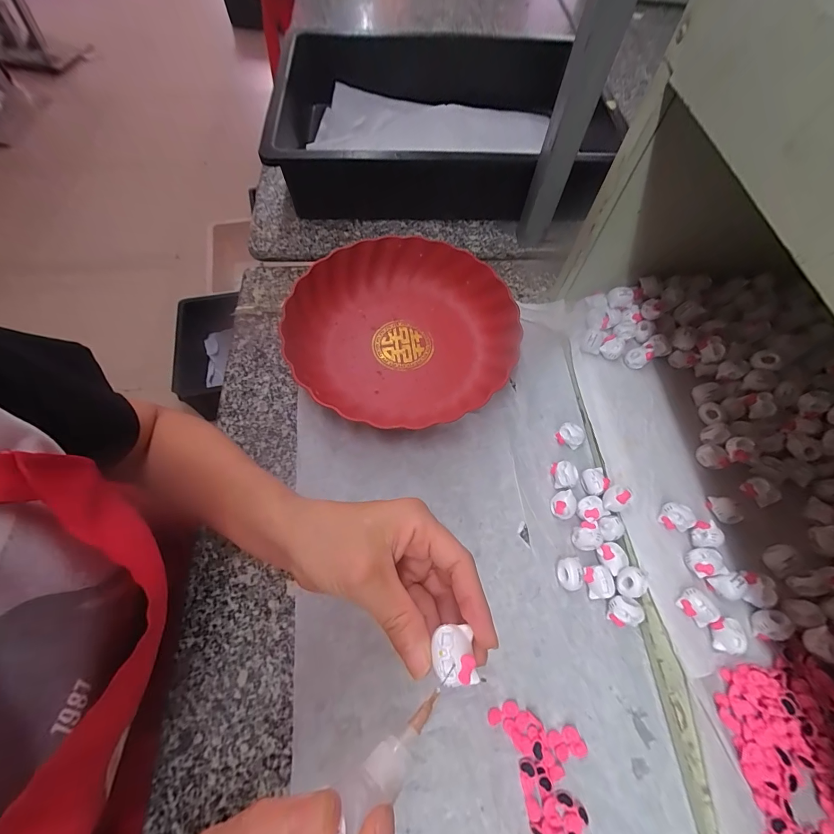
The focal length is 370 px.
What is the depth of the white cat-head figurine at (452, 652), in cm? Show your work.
Edges: (454, 624), (454, 687)
Actual size ≈ 3.1 cm
Apparent size = 687 - 624 = 63 px
Distance = focal length · actual size / apparent size = 370 · 3.1 / 63 = 18.2 cm
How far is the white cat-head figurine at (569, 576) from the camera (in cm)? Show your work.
Edges: (569, 556), (569, 591)
Actual size ≈ 3.0 cm
Apparent size = 591 - 556 = 35 px
Distance = focal length · actual size / apparent size = 370 · 3.0 / 35 = 31.7 cm
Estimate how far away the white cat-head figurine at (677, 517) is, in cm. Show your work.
Edges: (659, 513), (696, 522)
Actual size ≈ 3.4 cm
Apparent size = √((696 - 659)² + (522 - 513)²) = 38 px
Distance = focal length · actual size / apparent size = 370 · 3.4 / 38 = 33.1 cm
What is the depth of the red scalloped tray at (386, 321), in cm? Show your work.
Edges: (279, 333), (522, 333)
Actual size ≈ 27.1 cm
Apparent size = 522 - 279 = 243 px
Distance = focal length · actual size / apparent size = 370 · 27.1 / 243 = 41.3 cm
